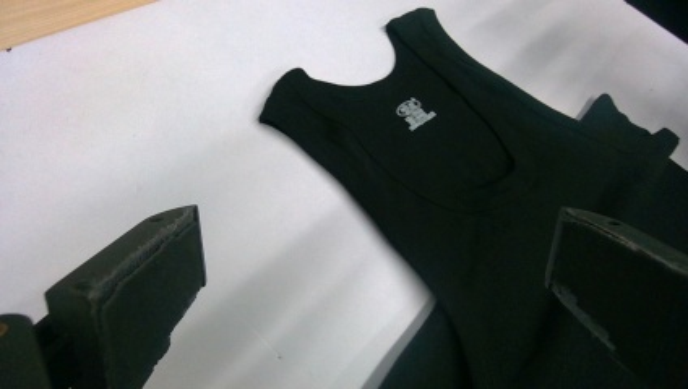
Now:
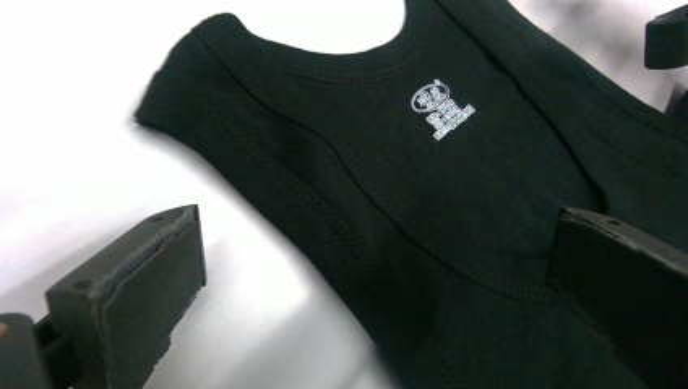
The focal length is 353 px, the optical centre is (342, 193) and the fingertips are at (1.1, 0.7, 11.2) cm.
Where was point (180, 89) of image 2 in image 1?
[279, 105]
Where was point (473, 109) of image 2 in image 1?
[434, 113]
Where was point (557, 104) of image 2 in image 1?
[490, 110]
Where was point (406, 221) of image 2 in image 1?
[393, 170]
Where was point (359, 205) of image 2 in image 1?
[367, 160]
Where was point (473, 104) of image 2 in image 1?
[435, 111]
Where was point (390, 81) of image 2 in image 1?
[384, 99]
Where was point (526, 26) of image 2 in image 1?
[474, 65]
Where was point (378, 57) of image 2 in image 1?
[378, 86]
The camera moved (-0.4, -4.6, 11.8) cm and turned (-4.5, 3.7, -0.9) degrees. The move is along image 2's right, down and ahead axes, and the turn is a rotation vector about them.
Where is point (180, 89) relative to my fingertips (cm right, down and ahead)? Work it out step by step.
Same point in image 1: (279, 105)
Lens distortion: small
With the camera's turn undone = (279, 105) rotated by (4.5, -3.7, 0.9) degrees = (255, 72)
Parallax in x = 255 - 180 = 75 px
Pixels from centre = 255 - 342 = -87 px
Depth = (focal length * move right - pixels from centre * move ahead) / parallax = (353 * (-0.4) - (-87) * 11.8) / 75 = (-141.2 - (-1026.6)) / 75 = 885.4 / 75 = 11.8 cm
Right of the camera = (x - centre x) * depth / focal length = (180 - 342) * 11.8 / 353 = -5.4 cm
Down from the camera = (y - centre y) * depth / focal length = (89 - 193) * 11.8 / 353 = -3.5 cm
Offset = (right, down, depth) - fingertips = (-5.4, -3.5, 11.8) - (1.1, 0.7, 11.2) = (-6.5, -4.2, 0.6) cm
Between the fingers? no
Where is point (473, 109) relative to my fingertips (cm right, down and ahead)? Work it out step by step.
Same point in image 1: (434, 113)
Lens distortion: small
With the camera's turn undone = (434, 113) rotated by (4.5, -3.7, 0.9) degrees = (413, 86)
Parallax in x = 413 - 473 = -60 px
Pixels from centre = 413 - 342 = 71 px
Depth = (focal length * move right - pixels from centre * move ahead) / parallax = (353 * (-0.4) - 71 * 11.8) / (-60) = (-141.2 - 837.8) / (-60) = -979 / (-60) = 16.3 cm
Right of the camera = (x - centre x) * depth / focal length = (473 - 342) * 16.3 / 353 = 6.0 cm
Down from the camera = (y - centre y) * depth / focal length = (109 - 193) * 16.3 / 353 = -3.9 cm
Offset = (right, down, depth) - fingertips = (6.0, -3.9, 16.3) - (1.1, 0.7, 11.2) = (4.9, -4.6, 5.1) cm
Between the fingers? no
